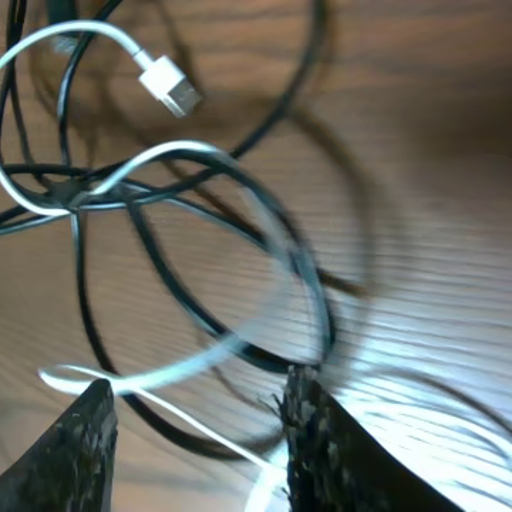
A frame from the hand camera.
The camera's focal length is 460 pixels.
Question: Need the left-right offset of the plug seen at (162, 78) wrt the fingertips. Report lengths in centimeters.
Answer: left by 1.3 centimeters

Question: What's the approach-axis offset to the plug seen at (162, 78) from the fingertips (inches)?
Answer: 6.0 inches

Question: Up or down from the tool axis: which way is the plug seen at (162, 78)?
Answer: up

